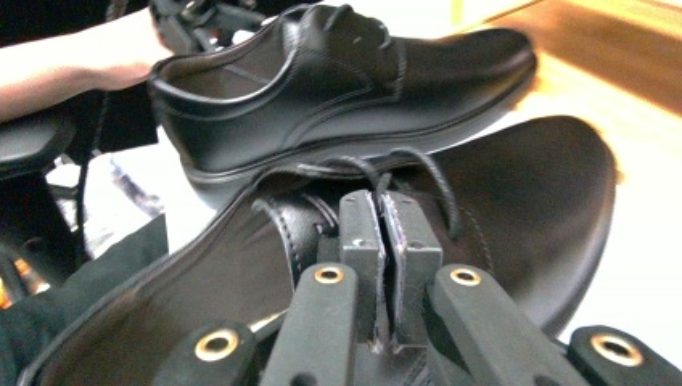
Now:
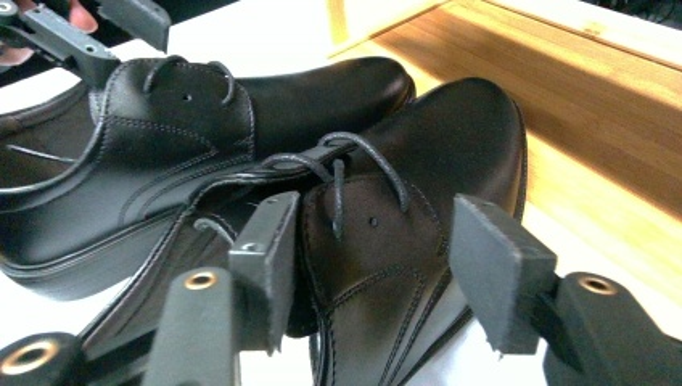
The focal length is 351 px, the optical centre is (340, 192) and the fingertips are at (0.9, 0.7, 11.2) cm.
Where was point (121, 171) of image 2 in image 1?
[298, 94]
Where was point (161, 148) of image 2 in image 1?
[331, 78]
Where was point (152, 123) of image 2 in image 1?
[327, 56]
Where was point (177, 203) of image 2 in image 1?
[327, 137]
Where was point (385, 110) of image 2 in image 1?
[508, 78]
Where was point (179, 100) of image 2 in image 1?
[349, 41]
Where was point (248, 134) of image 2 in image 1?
[397, 77]
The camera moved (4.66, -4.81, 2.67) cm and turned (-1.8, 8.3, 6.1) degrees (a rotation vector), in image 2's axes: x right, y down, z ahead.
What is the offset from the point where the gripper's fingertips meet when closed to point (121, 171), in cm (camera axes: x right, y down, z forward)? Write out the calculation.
Match in image 1: (298, 94)
Lens distortion: small
With the camera's turn undone = (298, 94) rotated by (1.8, -8.3, -6.1) degrees = (233, 87)
Disparity in x = 233 - 121 = 112 px
Pixels from centre = 233 - 340 = -107 px
Depth = (focal length * move right - pixels from centre * move ahead) / disparity = (351 * 4.66 - (-107) * 2.67) / 112 = (1635.66 - (-285.69)) / 112 = 1921.35 / 112 = 17.2 cm
Right of the camera = (x - centre x) * depth / focal length = (121 - 340) * 17.2 / 351 = -10.7 cm
Down from the camera = (y - centre y) * depth / focal length = (171 - 192) * 17.2 / 351 = -1.0 cm
From the fingertips = (right, down, depth) - fingertips = (-10.7, -1.0, 17.2) - (0.9, 0.7, 11.2) = (-11.6, -1.7, 6.0) cm
If I closed now, would that point be between the fingertips? no
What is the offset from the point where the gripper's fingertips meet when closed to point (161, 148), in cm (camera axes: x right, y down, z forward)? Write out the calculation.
Match in image 1: (331, 78)
Lens distortion: small
With the camera's turn undone = (331, 78) rotated by (1.8, -8.3, -6.1) degrees = (266, 68)
Disparity in x = 266 - 161 = 105 px
Pixels from centre = 266 - 340 = -74 px
Depth = (focal length * move right - pixels from centre * move ahead) / disparity = (351 * 4.66 - (-74) * 2.67) / 105 = (1635.66 - (-197.58)) / 105 = 1833.24 / 105 = 17.5 cm
Right of the camera = (x - centre x) * depth / focal length = (161 - 340) * 17.5 / 351 = -8.9 cm
Down from the camera = (y - centre y) * depth / focal length = (148 - 192) * 17.5 / 351 = -2.2 cm
From the fingertips = (right, down, depth) - fingertips = (-8.9, -2.2, 17.5) - (0.9, 0.7, 11.2) = (-9.8, -2.9, 6.3) cm
If I closed now, would that point be between the fingertips? no
